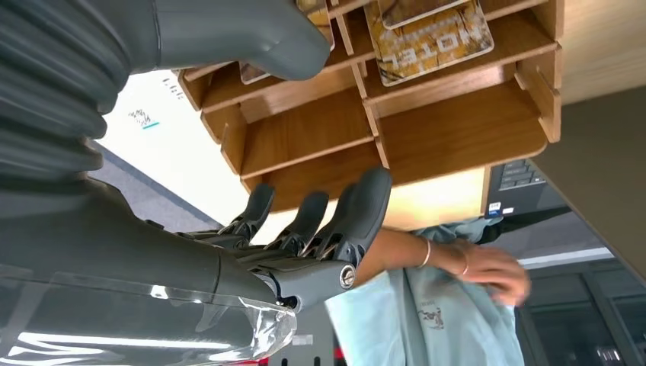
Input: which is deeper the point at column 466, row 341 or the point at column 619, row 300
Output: The point at column 619, row 300
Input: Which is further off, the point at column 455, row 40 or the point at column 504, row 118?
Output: The point at column 504, row 118
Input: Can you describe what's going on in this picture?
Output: A dark robotic hand reaches in from the left beside a wooden rack divided into compartments, with a few yellowish printed cards near the top. Below the rack, a person's arm and hand are visible next to light blue fabric. The view appears to be tilted or upside down, in what looks like an indoor room.
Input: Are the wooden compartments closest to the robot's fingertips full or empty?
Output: The compartments closest to the fingertips look empty.
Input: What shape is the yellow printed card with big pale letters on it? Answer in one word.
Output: Rectangular
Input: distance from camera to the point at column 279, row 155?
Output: About 9.0 inches
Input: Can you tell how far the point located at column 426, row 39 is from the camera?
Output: About 6.6 inches
